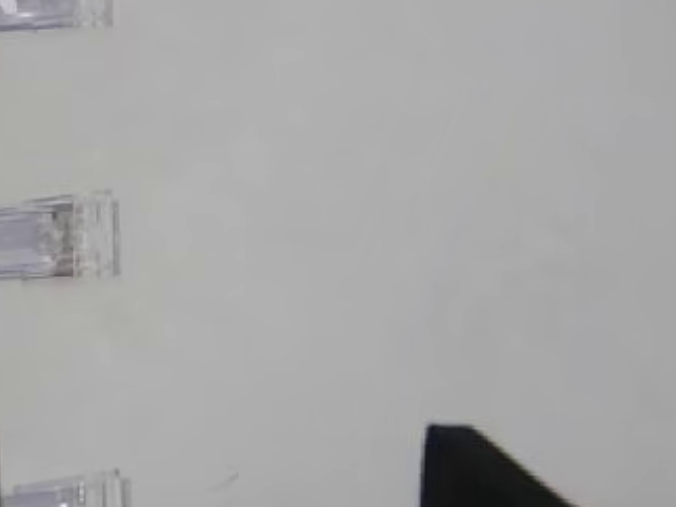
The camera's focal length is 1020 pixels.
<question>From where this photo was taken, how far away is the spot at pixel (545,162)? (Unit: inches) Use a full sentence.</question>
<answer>Relative to the camera, the spot at pixel (545,162) sits at a depth of 17.4 inches.</answer>
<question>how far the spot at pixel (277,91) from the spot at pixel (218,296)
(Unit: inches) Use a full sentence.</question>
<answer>Measured in 3D, the distance from the spot at pixel (277,91) to the spot at pixel (218,296) is 4.5 inches.</answer>
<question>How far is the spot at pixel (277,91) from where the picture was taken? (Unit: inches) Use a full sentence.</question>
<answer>Looking through the camera, the spot at pixel (277,91) is about 18.1 inches away.</answer>
